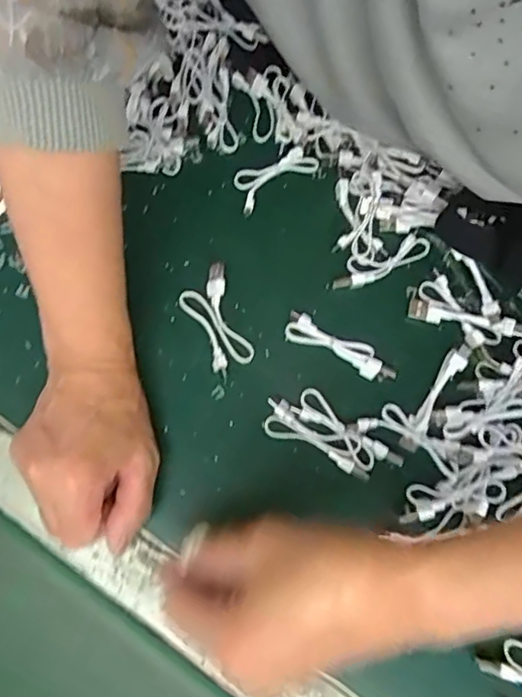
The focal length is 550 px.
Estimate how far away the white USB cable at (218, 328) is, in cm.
38.1
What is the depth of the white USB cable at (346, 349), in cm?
37.9
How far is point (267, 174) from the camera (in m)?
0.405
